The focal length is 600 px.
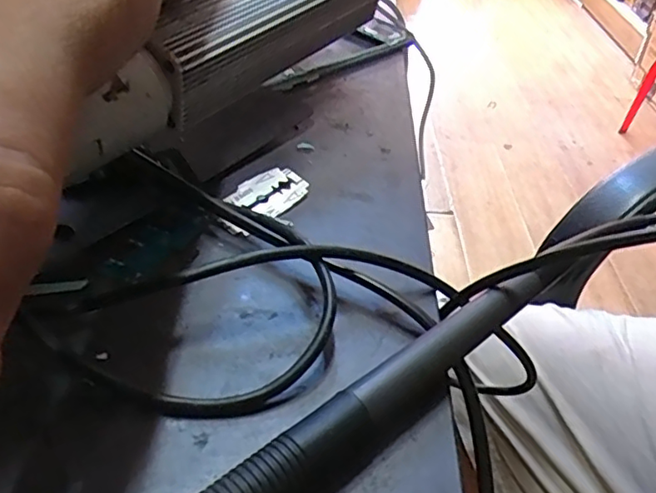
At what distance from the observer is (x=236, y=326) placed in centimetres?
18.5

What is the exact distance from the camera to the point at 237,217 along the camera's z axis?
20.7 centimetres

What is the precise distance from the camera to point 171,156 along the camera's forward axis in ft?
0.781

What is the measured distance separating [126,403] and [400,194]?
13.8 cm

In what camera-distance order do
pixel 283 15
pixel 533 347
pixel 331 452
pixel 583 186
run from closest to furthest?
pixel 331 452 → pixel 283 15 → pixel 533 347 → pixel 583 186

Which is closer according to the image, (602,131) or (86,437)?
(86,437)

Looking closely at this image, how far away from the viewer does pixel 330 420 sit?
146 mm

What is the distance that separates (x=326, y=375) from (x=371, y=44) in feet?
0.797

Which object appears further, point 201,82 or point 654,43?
point 654,43

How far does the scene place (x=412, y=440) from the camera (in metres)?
0.160

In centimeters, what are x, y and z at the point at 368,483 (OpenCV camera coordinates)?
(1.0, 5.9, 14.9)

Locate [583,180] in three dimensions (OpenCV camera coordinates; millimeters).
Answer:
(747, -194, 1739)

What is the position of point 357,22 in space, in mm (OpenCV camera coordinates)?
(14, -105, 281)

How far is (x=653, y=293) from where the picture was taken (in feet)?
4.551

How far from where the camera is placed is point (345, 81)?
13.06 inches

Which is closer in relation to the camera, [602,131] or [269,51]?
[269,51]

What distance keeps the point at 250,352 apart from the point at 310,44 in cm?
14.3

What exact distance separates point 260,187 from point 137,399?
103 millimetres

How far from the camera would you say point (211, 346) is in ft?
0.584

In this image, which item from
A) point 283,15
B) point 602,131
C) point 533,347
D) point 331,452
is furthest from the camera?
point 602,131

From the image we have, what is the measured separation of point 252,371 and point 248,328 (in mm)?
17

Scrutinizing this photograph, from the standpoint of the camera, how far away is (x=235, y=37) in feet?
0.702

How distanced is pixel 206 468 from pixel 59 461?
35 mm
